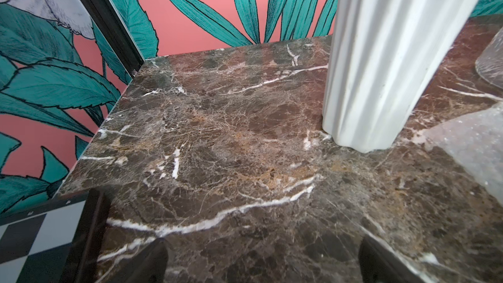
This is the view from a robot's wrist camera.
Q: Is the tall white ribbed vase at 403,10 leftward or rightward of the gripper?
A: Right.
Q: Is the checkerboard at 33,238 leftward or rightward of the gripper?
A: Left.
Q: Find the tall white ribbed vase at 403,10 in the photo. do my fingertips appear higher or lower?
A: Lower.
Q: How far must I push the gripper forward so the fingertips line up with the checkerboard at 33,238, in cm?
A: About 4.4 centimetres.
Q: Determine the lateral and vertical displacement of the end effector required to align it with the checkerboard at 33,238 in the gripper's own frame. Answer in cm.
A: Left: 18.5 centimetres / down: 5.2 centimetres.
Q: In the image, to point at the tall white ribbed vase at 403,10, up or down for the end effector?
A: Up.
